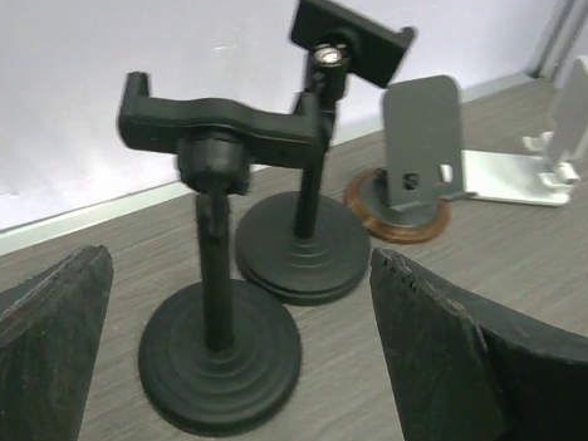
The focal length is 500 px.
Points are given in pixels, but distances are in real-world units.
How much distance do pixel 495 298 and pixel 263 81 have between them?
276 mm

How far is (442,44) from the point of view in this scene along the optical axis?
0.56 m

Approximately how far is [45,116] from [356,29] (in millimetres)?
253

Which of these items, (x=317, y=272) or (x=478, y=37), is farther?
(x=478, y=37)

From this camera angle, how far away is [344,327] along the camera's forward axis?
1.196 ft

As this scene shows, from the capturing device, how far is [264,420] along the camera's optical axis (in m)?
0.31

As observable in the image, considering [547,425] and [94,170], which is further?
[94,170]

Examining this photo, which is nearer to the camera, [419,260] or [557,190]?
[419,260]

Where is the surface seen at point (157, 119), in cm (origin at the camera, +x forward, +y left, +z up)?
(17.4, 4.9, 3.6)

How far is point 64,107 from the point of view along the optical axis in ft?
1.24

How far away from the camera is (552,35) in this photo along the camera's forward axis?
63.2 cm

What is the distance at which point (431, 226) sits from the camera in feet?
1.41

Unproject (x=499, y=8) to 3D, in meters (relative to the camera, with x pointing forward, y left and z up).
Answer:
(0.563, -0.230, 0.240)

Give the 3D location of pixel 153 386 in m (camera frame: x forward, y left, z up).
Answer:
(0.308, 0.089, -0.105)

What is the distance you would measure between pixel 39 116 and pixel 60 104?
0.063 ft

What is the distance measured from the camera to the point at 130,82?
17.7 cm

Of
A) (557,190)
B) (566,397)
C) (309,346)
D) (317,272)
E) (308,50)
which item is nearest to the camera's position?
(566,397)

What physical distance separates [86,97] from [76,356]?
12.56 inches

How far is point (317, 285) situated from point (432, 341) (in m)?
0.26

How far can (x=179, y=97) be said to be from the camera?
16.98 inches

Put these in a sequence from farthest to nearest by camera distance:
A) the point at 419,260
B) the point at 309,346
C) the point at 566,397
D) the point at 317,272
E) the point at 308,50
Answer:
1. the point at 419,260
2. the point at 317,272
3. the point at 309,346
4. the point at 308,50
5. the point at 566,397

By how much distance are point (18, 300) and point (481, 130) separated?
1.746 ft

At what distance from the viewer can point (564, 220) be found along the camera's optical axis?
18.00 inches
